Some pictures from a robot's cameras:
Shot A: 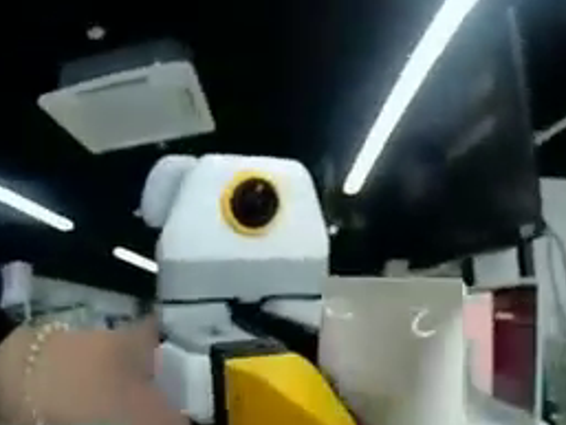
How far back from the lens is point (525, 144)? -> 0.56m
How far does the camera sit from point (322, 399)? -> 0.10m
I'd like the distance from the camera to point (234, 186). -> 0.20m
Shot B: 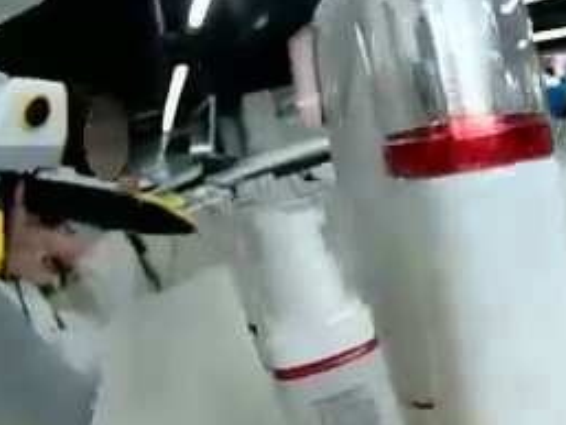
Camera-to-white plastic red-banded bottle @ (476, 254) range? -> 0.10m
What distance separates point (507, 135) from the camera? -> 0.10m
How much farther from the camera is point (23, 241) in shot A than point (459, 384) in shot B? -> 5.16m
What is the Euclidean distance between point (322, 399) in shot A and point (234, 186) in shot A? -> 0.12m
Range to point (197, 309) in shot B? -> 0.50m
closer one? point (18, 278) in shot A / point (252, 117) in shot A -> point (252, 117) in shot A
